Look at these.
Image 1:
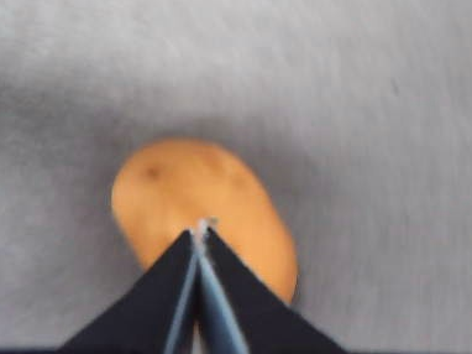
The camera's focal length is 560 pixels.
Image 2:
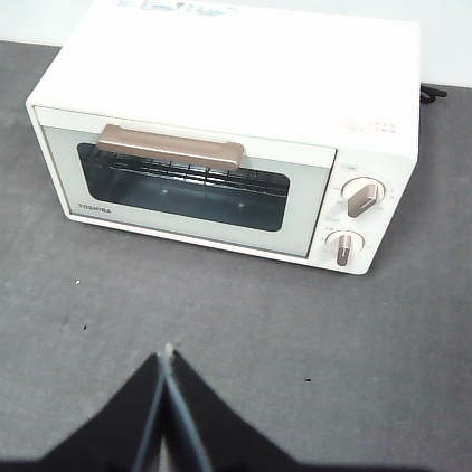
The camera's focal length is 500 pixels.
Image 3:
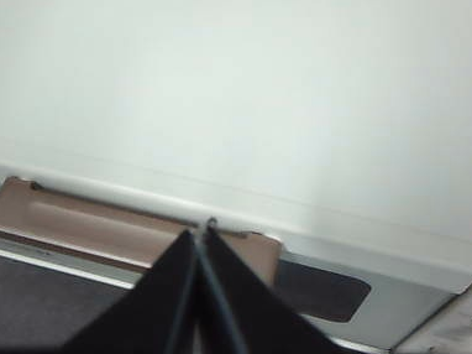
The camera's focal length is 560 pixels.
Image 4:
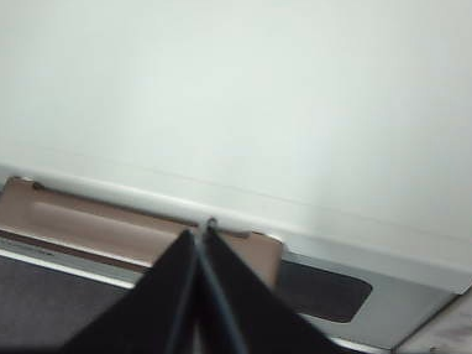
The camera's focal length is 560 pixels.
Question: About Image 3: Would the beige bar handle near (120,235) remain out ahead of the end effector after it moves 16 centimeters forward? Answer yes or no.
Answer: No

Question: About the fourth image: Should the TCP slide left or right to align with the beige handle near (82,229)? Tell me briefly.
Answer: Left, as far as I can tell.

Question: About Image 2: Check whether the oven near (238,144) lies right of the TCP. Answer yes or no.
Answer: Yes

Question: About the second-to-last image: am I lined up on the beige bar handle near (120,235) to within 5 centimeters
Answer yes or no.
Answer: No

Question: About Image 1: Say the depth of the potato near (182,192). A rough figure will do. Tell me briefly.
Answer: Approximately 22 centimeters.

